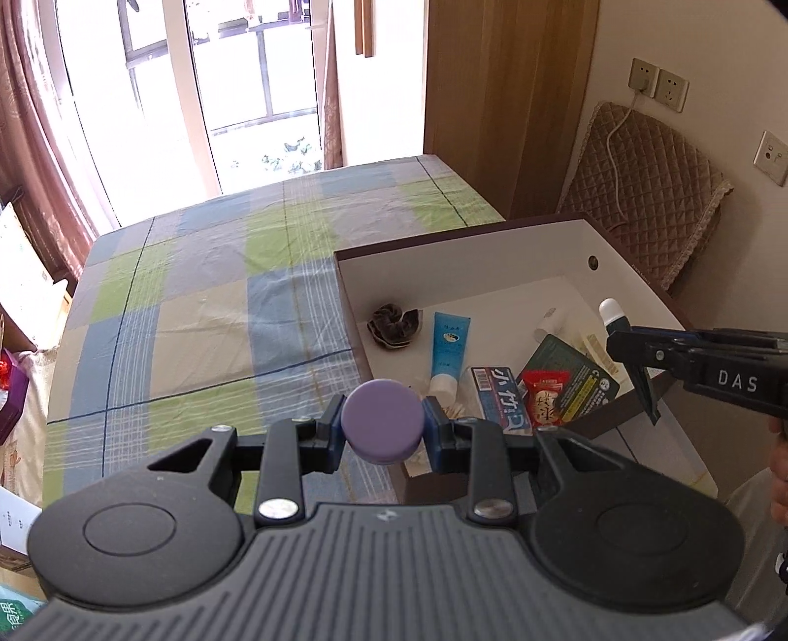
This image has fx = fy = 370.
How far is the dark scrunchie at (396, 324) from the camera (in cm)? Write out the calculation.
Actual span ~ 5.4 cm
Edges: (388, 349), (398, 305)
Span in pixels = sqrt((398 - 388)**2 + (349 - 305)**2) = 45 px
Depth = focal length * actual span / span in pixels = 370 * 5.4 / 45 = 44.4 cm
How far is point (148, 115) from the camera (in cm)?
144.6
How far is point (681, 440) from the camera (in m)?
0.327
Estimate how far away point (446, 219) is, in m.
0.616
